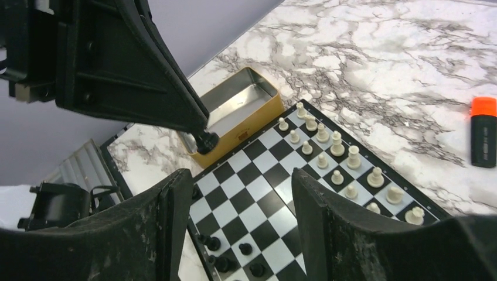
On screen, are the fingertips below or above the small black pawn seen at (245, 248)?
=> The fingertips appear above the small black pawn seen at (245, 248) in the image.
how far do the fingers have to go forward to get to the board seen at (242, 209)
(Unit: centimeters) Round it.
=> Roughly 8 centimetres.
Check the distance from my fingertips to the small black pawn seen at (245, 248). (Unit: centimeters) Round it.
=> That's about 22 centimetres.
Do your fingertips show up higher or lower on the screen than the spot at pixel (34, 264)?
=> In the photo, the fingertips appear higher than the spot at pixel (34, 264).
